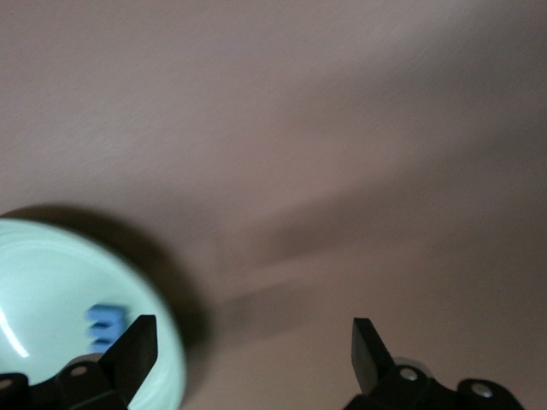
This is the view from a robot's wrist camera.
Operator: vertical offset of the green plate at (57, 273) from the tool axis in the end effector's frame?
Robot: Up 0.011 metres.
Operator: Find the distance between the green plate at (57, 273) and the camera.
Robot: 0.227 metres.
Operator: Does the end effector need a leftward or rightward shift to align with the green plate at (57, 273)?
Robot: Left.
